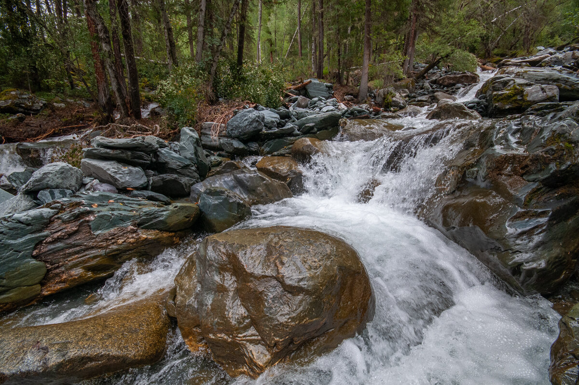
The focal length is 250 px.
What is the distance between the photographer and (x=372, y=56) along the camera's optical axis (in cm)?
1838

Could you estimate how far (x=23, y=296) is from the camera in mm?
3080

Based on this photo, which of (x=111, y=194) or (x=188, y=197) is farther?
(x=188, y=197)

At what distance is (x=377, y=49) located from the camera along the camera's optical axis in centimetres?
1816

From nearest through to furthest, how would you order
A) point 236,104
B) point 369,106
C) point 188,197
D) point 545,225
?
point 545,225, point 188,197, point 236,104, point 369,106

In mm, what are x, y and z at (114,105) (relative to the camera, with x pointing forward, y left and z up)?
(11461, 8040, 3992)

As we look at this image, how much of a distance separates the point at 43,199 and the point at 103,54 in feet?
20.6

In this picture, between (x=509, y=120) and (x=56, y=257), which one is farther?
(x=509, y=120)

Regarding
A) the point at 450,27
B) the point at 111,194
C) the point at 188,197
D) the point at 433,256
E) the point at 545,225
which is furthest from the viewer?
the point at 450,27

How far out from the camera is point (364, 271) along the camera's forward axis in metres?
2.83

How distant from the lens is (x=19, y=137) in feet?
29.4

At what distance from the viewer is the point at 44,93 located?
41.8ft

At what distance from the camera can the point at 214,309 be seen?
259 cm

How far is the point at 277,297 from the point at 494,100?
9.62 m

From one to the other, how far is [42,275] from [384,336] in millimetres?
4293

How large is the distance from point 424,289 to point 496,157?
94.0 inches

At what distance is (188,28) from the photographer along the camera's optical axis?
43.2 ft

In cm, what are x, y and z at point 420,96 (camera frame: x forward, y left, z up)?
(1398, -737, 538)

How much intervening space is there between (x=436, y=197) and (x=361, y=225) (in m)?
1.45

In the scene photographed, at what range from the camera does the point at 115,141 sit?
17.9 feet

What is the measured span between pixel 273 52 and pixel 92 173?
32307 millimetres

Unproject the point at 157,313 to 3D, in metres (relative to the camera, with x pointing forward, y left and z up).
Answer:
(2.90, 1.54, -1.41)
